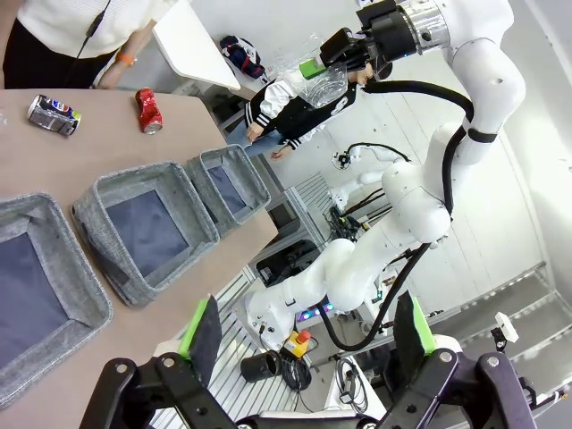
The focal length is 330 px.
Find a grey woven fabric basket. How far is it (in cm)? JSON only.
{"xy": [233, 192], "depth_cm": 104.0}
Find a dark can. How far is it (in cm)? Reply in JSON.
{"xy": [48, 113], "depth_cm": 46.9}
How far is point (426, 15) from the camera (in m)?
0.36
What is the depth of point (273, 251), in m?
2.21
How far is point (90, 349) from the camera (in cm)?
41.4
